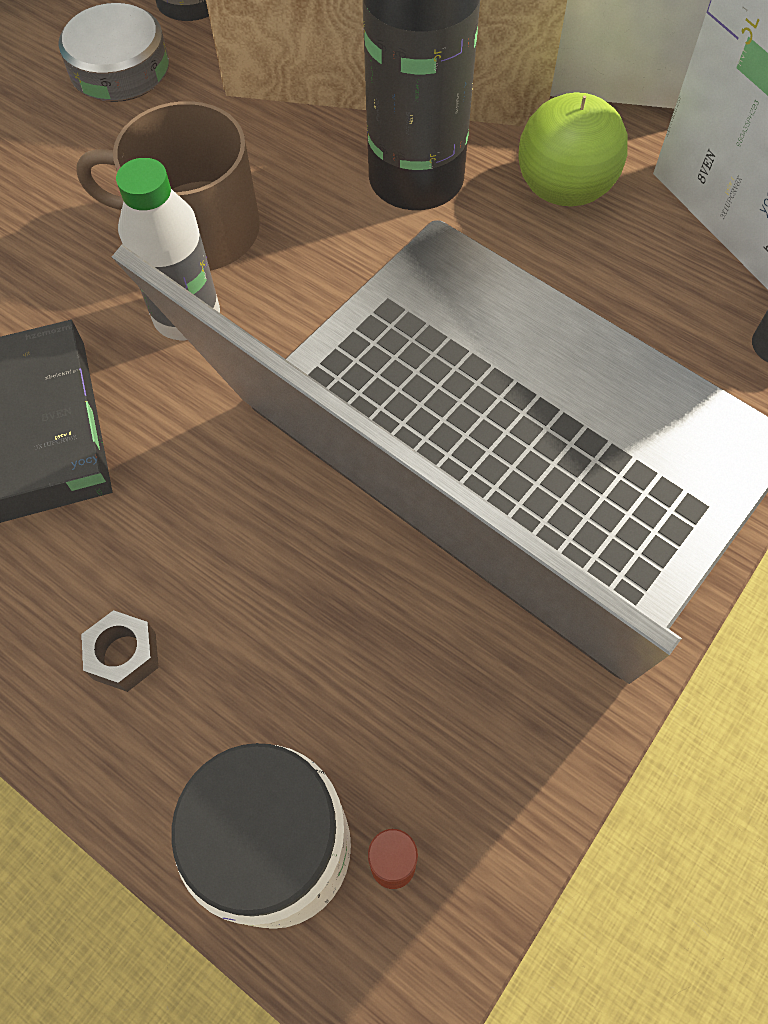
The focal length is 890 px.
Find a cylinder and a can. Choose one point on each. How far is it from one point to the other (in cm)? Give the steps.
Cylinder: at (392, 858), depth: about 43.3 cm
Can: at (114, 52), depth: about 72.5 cm
Gap across the image: about 58.5 cm
Depth gap = 72.5 - 43.3 = 29.2 cm
Distance = sqrt(gap across the image^2 + depth gap^2) = sqrt(58.5^2 + 29.2^2) = 65.4 cm
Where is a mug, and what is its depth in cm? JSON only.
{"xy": [191, 164], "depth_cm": 68.7}
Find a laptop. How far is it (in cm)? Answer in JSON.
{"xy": [511, 434], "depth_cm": 58.8}
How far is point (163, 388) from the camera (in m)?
0.622
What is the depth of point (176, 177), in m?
0.693
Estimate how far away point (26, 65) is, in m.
0.771
